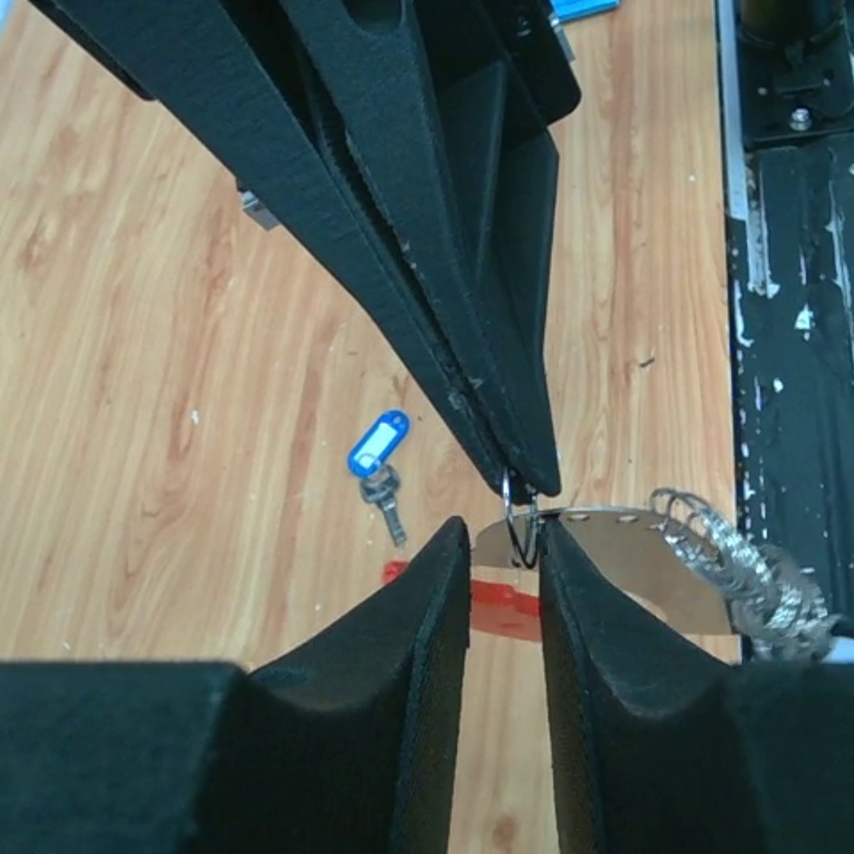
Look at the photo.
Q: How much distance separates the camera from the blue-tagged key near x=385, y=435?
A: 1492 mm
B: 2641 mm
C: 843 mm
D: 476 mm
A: D
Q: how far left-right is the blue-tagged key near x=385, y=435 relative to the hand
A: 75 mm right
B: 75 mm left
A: B
